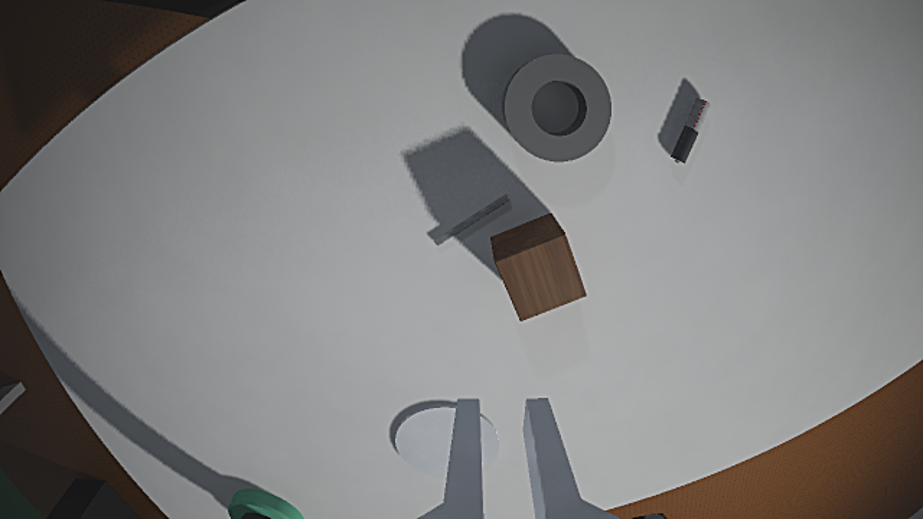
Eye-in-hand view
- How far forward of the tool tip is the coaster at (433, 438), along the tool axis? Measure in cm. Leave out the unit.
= 17.7
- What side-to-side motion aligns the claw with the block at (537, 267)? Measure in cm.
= 2.9 right
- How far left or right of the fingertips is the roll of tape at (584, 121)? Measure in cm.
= 5.7 right
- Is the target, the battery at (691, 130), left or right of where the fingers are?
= right
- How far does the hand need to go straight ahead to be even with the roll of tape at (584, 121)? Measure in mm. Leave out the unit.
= 156
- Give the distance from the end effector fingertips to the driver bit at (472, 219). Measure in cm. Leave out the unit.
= 17.2
